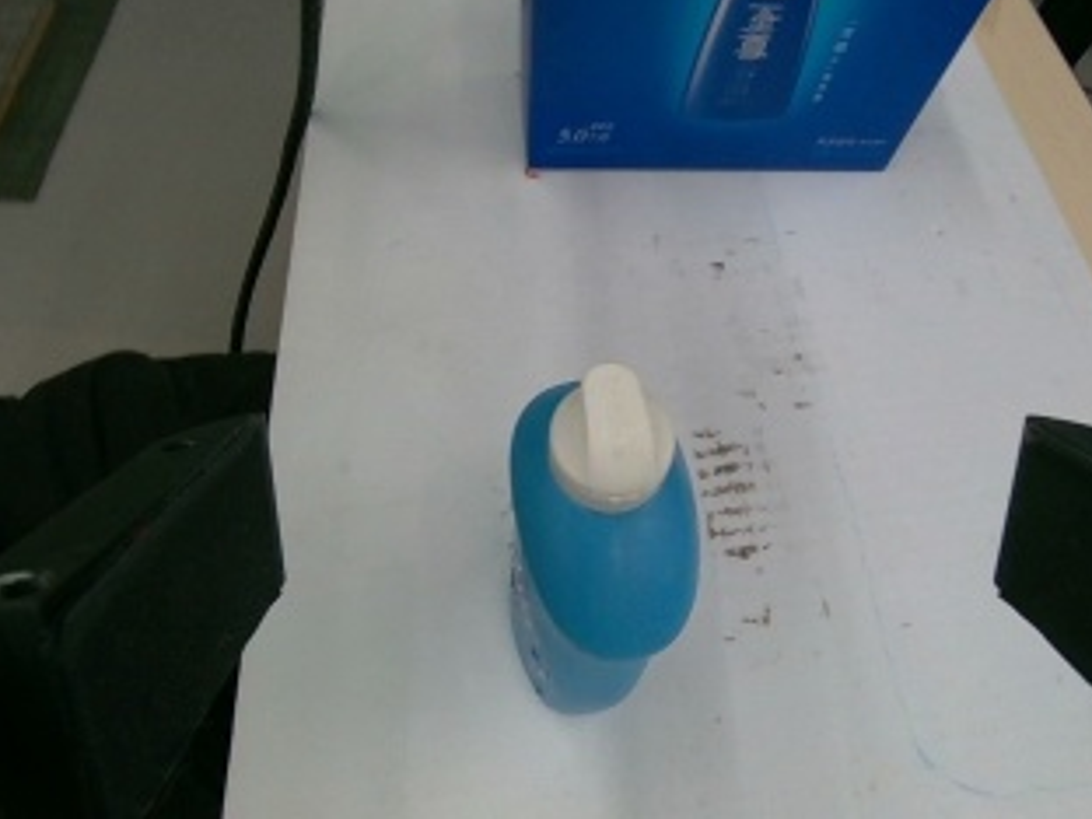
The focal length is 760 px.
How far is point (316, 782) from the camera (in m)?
0.319
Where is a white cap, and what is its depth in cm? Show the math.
Position in the image: (610, 425)
Opposite edges: (567, 399), (656, 488)
Span in the image = sqrt((656 - 567)^2 + (488 - 399)^2) = 126 px
True span ≈ 3.2 cm
Depth = focal length * true span / span in the image = 760 * 3.2 / 126 = 19.3 cm
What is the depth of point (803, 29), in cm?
41.4
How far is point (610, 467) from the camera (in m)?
0.189
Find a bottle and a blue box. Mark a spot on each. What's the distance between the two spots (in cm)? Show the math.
Bottle: at (607, 565), depth ≈ 20.3 cm
Blue box: at (694, 75), depth ≈ 43.8 cm
Gap in the image plane ≈ 24.0 cm
Depth gap = 43.8 - 20.3 = 23.5 cm
Distance = sqrt(gap in the image plane^2 + depth gap^2) = sqrt(24.0^2 + 23.5^2) = 33.6 cm
